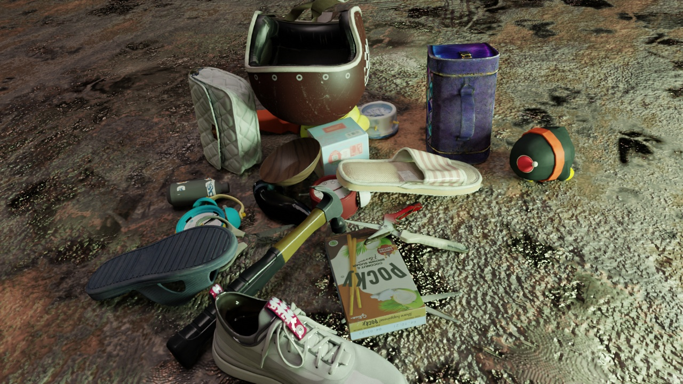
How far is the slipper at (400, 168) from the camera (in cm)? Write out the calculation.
Edge pixels: (337, 166), (481, 175)
Actual span across the view ≈ 25.4 cm
Span in pixels = √((481 - 337)² + (175 - 166)²) = 144 px
Focal length ≈ 490 px
Depth = focal length × actual span / span in pixels = 490 × 25.4 / 144 = 86.4 cm
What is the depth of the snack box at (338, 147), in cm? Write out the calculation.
Edge pixels: (315, 169), (369, 153)
Actual span across the view ≈ 10.7 cm
Span in pixels = √((369 - 315)² + (169 - 153)²) = 56 px
Depth = focal length × actual span / span in pixels = 490 × 10.7 / 56 = 93.6 cm
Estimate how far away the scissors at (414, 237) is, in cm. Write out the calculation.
Edge pixels: (346, 220), (467, 251)
Actual span across the view ≈ 19.6 cm
Span in pixels = √((467 - 346)² + (251 - 220)²) = 125 px
Depth = focal length × actual span / span in pixels = 490 × 19.6 / 125 = 76.8 cm
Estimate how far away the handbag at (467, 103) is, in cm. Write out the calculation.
Edge pixels: (465, 43), (463, 161)
Actual span across the view ≈ 22.7 cm
Span in pixels = √((465 - 463)² + (161 - 43)²) = 118 px
Depth = focal length × actual span / span in pixels = 490 × 22.7 / 118 = 94.3 cm
